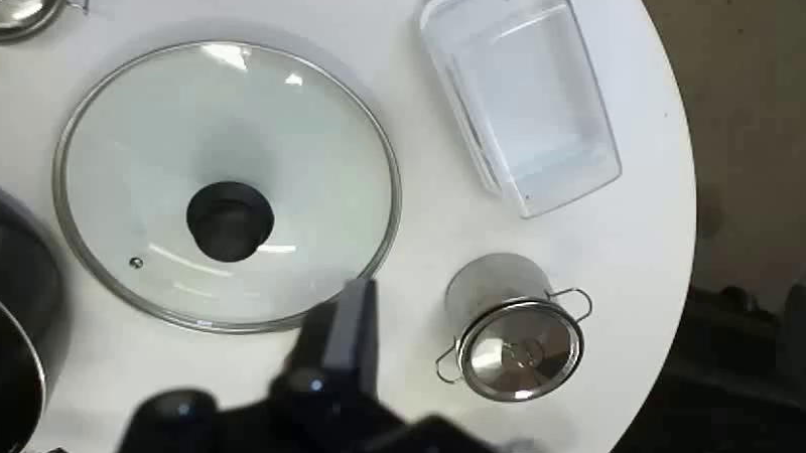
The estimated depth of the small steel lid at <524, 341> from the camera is 53 centimeters.
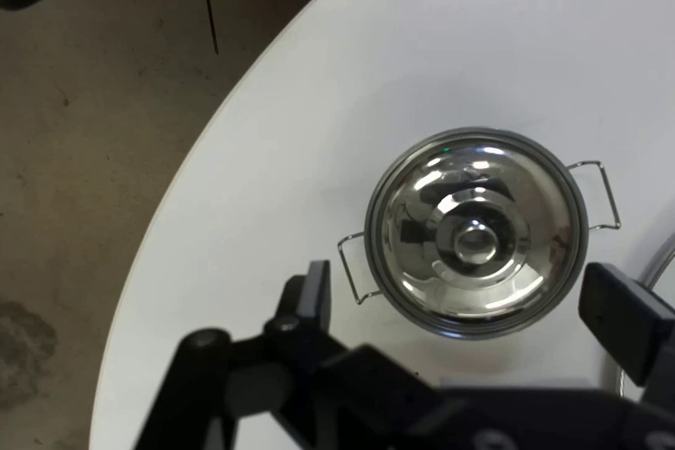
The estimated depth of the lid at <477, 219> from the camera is 20 centimeters.
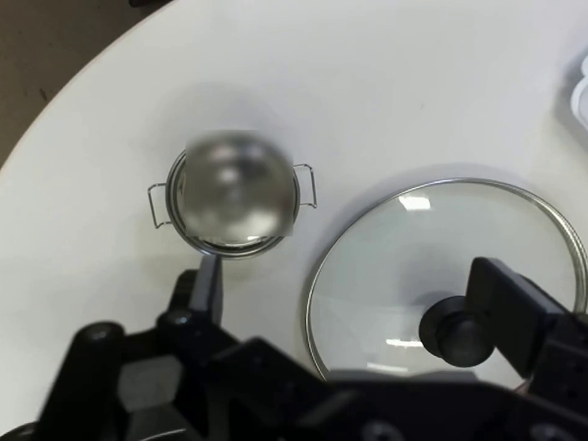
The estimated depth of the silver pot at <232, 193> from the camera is 33 centimeters.
